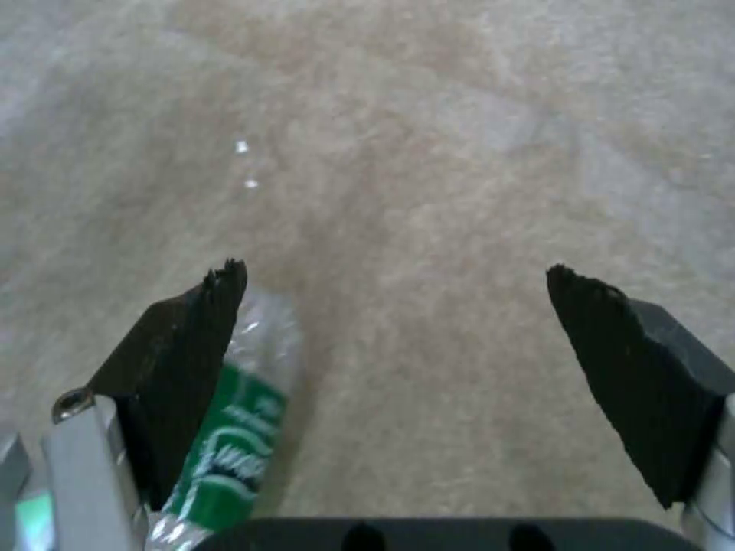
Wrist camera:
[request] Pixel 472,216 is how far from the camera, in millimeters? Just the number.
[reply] 280
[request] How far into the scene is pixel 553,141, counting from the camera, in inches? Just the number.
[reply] 12.1
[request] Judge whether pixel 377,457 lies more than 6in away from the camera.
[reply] Yes
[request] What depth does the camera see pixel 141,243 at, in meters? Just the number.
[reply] 0.282
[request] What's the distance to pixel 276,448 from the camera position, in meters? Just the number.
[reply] 0.224
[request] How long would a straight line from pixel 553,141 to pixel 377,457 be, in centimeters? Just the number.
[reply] 23.6
